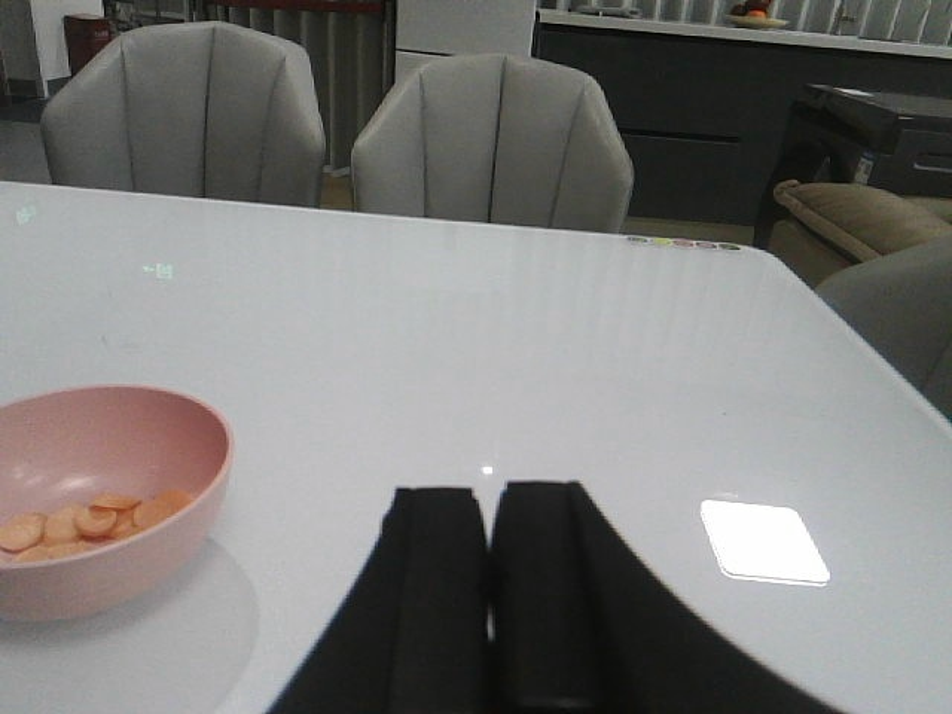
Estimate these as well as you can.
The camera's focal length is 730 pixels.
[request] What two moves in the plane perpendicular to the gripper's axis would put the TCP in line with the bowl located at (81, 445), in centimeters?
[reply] 20.4 cm to the left; 11.2 cm down
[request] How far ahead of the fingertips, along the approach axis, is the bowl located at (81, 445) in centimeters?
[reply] ~23.5 cm
